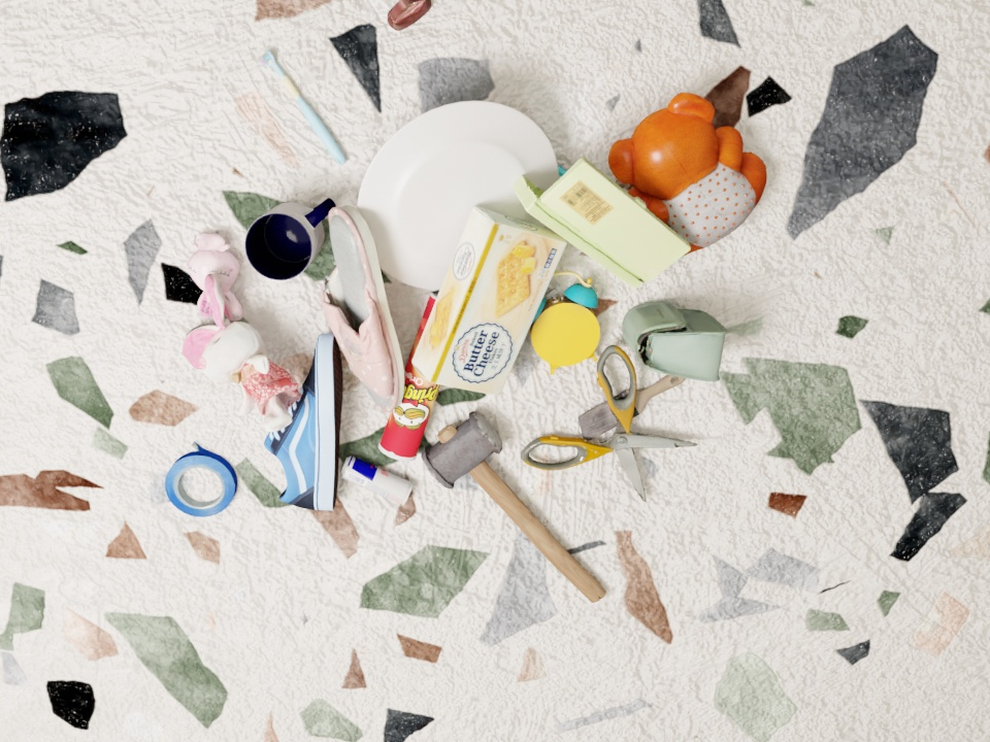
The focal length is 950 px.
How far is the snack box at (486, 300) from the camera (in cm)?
111.2
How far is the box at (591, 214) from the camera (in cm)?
107.0
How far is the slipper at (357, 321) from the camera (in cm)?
112.1
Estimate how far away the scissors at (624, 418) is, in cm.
120.6
